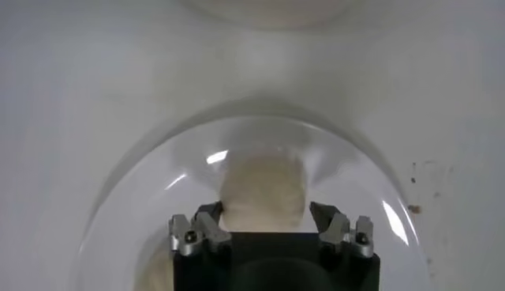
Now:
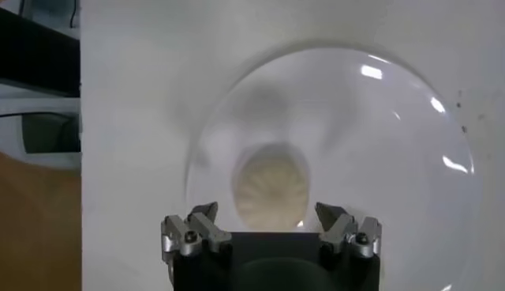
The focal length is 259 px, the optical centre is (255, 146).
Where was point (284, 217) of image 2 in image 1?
out of view
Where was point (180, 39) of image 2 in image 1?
[90, 94]
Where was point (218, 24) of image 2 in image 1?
[138, 79]
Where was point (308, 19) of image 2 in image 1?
[243, 77]
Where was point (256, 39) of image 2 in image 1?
[182, 99]
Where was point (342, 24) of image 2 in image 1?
[282, 85]
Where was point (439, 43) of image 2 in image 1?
[390, 111]
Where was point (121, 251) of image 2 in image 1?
out of view
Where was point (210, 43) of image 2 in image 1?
[126, 100]
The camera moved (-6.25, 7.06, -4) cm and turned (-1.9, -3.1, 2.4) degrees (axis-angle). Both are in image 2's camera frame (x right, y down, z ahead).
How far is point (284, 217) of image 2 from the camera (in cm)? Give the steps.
In image 1: out of view, so can't triangulate
Depth ~ 28.8 cm
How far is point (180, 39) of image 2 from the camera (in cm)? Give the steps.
In image 1: (90, 94)
Lens distortion: small
Without the rotation = (90, 94) rotated by (1.9, 3.1, -2.4) degrees = (106, 93)
Parallax in x = 106 - 180 = -74 px
Pixels from centre = 106 - 255 = -149 px
Depth = (focal length * move right - pixels from centre * move ahead) / parallax = (259 * (-6.25) - (-149) * (-4)) / (-74) = (-1618.75 - 596) / (-74) = -2214.75 / (-74) = 29.9 cm
